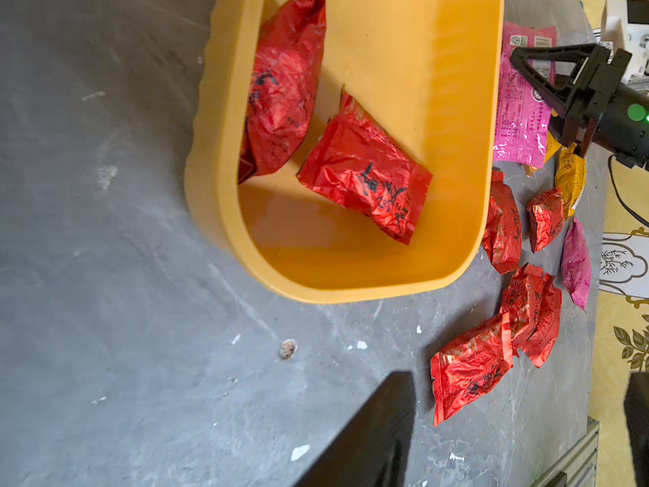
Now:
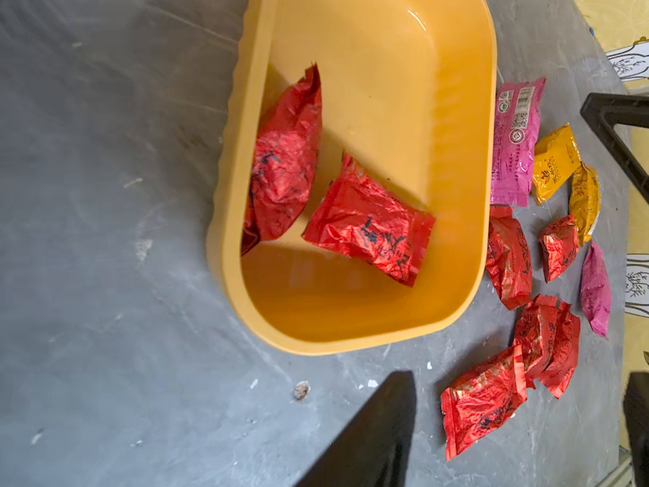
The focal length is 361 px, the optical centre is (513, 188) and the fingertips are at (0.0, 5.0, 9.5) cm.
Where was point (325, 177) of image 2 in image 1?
[322, 113]
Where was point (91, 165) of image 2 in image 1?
[39, 68]
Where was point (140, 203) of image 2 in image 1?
[101, 121]
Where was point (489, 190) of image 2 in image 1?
[491, 145]
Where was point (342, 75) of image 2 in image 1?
[337, 7]
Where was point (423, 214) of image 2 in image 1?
[421, 168]
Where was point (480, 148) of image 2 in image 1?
[484, 101]
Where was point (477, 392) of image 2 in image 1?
[467, 356]
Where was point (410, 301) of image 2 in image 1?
[405, 258]
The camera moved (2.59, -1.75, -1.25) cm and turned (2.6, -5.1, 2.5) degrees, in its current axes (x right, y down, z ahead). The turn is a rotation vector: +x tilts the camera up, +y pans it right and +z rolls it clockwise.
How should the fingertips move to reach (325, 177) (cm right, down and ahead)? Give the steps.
Match in image 1: (322, 113)
Lens distortion: small, but non-square pixels can throw off triangulation
Depth ~ 23.9 cm
Right of the camera = (x - centre x) * depth / focal length = (325 - 513) * 23.9 / 361 = -12.4 cm
Down from the camera = (y - centre y) * depth / focal length = (177 - 188) * 23.9 / 361 = -0.7 cm
Offset = (right, down, depth) - fingertips = (-12.4, -0.7, 23.9) - (0.0, 5.0, 9.5) = (-12.4, -5.7, 14.4) cm
Between the fingers? no
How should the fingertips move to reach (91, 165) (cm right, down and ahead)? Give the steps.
Match in image 1: (39, 68)
Lens distortion: small, but non-square pixels can throw off triangulation
Depth ~ 15.6 cm
Right of the camera ~ -18.4 cm
Down from the camera ~ -0.9 cm
Offset = (right, down, depth) - fingertips = (-18.4, -0.9, 15.6) - (0.0, 5.0, 9.5) = (-18.4, -5.9, 6.1) cm
Between the fingers? no
